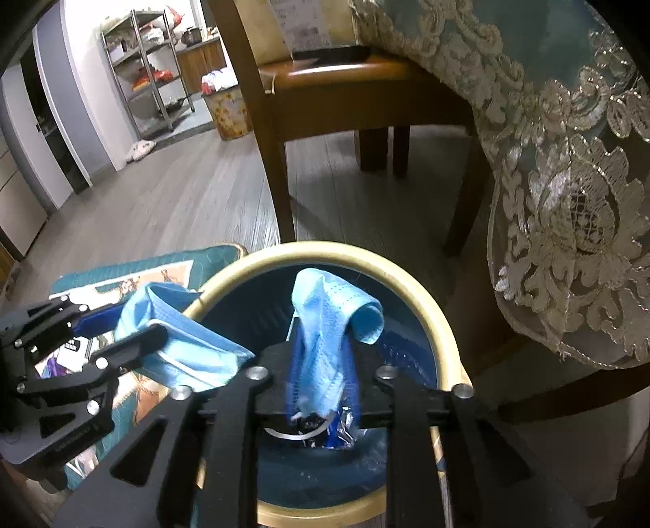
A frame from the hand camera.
Out of pixel (372,142) and pixel (410,329), closest to the camera is pixel (410,329).
The distance from the camera to pixel (366,295) is 11.0 centimetres.
The depth of pixel (229,121) is 104.5 centimetres.
In this image, the depth of pixel (429,331) is roughly 18.8 centimetres.
